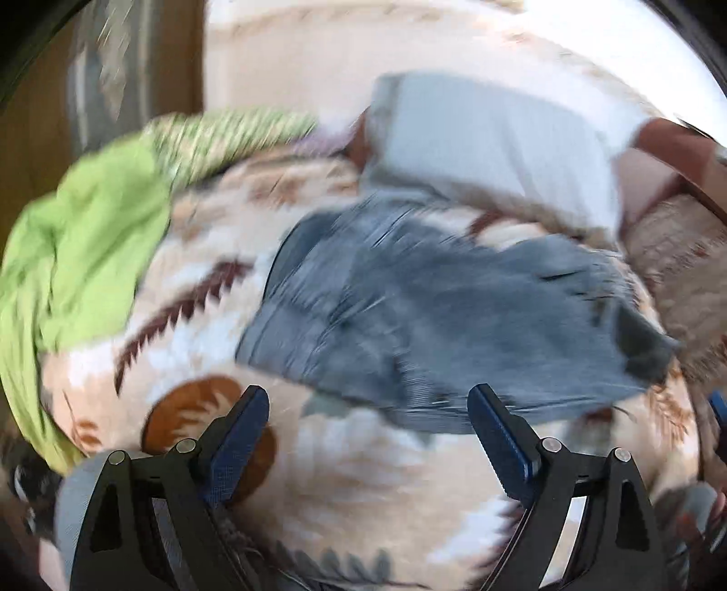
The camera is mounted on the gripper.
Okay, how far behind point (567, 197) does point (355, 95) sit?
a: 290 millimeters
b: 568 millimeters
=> a
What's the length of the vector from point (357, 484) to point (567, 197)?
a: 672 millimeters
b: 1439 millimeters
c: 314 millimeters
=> a
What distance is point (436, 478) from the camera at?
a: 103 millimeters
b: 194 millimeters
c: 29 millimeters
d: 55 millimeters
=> b
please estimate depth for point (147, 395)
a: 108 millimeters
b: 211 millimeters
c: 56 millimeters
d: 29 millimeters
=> b
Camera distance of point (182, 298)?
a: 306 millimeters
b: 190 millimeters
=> a
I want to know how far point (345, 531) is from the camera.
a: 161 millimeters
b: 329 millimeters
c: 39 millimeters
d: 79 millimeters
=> a
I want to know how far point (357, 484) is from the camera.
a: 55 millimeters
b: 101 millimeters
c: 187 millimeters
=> c
